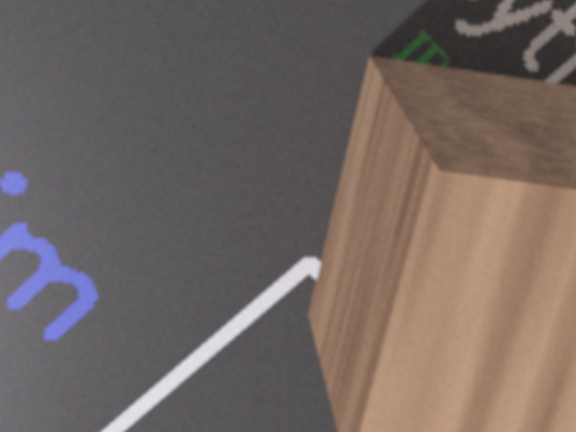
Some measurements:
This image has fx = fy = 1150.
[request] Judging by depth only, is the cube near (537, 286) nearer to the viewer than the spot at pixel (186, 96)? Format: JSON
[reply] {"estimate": true}
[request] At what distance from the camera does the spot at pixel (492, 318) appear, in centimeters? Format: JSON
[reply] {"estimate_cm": 15.5}
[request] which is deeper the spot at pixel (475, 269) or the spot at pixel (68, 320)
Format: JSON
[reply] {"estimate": "spot at pixel (68, 320)"}
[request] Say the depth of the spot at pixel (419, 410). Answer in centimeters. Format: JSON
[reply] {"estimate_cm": 16.0}
